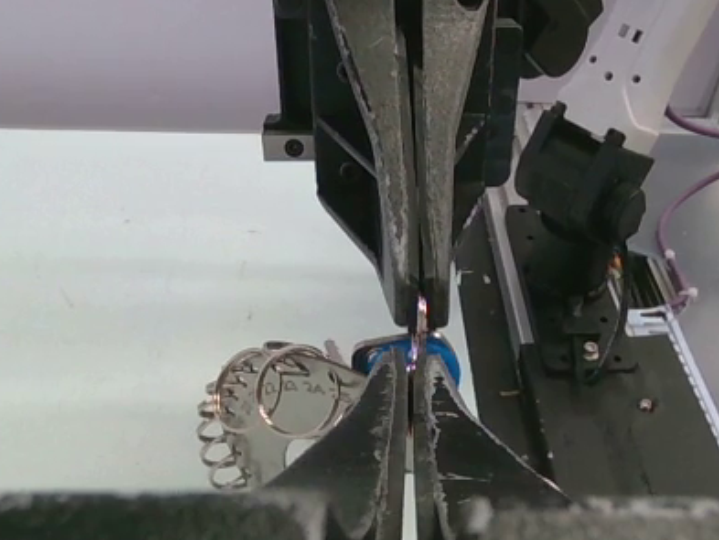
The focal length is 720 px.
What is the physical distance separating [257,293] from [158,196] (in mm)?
167

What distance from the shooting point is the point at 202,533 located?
0.112ft

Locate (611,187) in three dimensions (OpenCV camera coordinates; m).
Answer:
(0.170, -0.055, 0.470)

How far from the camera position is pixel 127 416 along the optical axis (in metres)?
0.48

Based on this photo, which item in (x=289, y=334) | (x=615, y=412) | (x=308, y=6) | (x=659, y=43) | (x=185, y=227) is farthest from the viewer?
(x=185, y=227)

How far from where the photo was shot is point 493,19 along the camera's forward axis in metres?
0.19

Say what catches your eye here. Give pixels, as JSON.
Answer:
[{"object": "blue key", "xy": [445, 356]}]

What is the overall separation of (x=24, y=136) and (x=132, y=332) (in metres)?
0.32

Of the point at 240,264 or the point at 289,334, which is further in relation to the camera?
the point at 240,264

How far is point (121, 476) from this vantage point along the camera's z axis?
0.45 metres

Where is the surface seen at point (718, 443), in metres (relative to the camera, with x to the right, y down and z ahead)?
(0.242, 0.118, 0.462)

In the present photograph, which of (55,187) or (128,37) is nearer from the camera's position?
(55,187)

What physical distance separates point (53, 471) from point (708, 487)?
411 millimetres

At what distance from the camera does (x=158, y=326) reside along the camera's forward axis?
21.58 inches

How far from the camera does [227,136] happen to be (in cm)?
75.7

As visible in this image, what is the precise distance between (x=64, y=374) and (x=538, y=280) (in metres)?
0.36

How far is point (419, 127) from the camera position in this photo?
16.8 cm

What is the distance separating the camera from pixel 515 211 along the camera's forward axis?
643 millimetres
